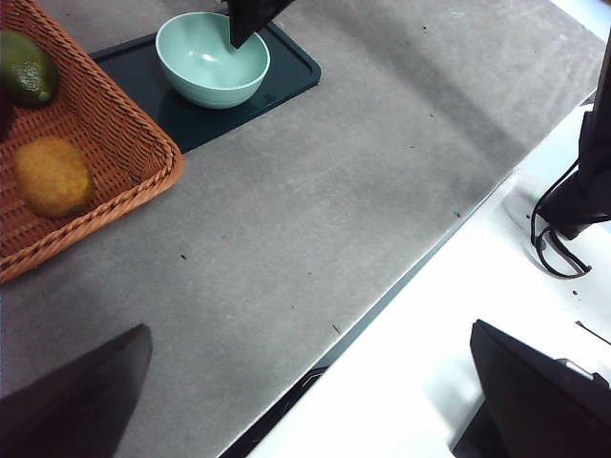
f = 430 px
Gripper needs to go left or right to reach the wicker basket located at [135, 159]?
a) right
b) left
b

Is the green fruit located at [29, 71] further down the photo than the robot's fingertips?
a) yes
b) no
b

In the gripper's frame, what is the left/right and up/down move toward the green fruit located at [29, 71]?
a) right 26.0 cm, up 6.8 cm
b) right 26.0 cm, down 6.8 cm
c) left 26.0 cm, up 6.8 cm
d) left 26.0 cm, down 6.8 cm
c

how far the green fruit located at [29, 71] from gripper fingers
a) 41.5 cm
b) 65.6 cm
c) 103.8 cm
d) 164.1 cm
a

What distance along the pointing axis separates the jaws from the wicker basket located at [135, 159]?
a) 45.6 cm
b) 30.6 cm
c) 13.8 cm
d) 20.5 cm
b

